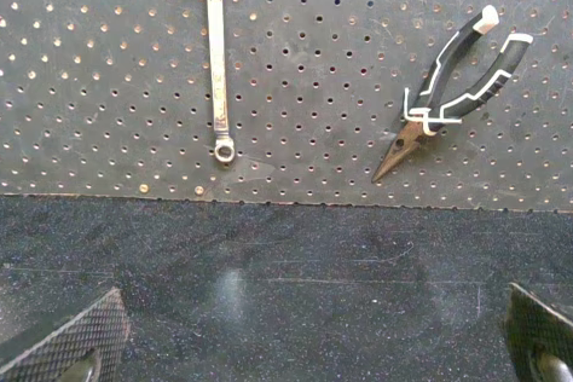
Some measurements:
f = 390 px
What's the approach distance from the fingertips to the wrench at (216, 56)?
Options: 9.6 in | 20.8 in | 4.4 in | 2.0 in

9.6 in

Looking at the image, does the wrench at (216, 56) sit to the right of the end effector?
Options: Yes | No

No

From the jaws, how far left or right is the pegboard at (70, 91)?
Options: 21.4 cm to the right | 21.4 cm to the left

21.4 cm to the left

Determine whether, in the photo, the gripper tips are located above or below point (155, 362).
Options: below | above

above

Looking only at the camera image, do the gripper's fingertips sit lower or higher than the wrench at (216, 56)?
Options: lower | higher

lower

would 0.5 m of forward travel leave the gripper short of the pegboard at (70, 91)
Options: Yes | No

No

